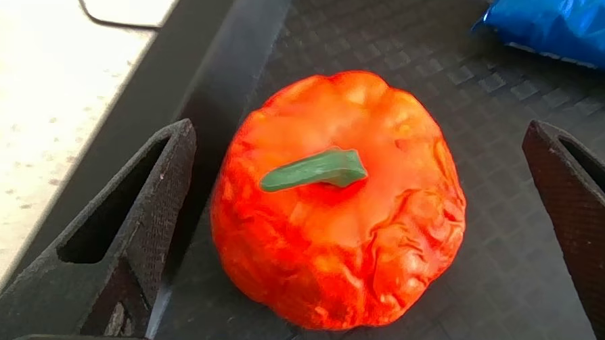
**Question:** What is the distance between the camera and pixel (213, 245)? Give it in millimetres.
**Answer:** 172 millimetres.

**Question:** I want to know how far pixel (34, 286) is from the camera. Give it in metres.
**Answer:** 0.074 metres.

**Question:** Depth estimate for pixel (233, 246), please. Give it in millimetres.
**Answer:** 130 millimetres.

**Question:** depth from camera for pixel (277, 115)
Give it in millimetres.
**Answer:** 137 millimetres.

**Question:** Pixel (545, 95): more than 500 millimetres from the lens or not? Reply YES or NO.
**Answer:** NO.

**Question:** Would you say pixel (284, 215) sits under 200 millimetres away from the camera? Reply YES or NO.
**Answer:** YES.

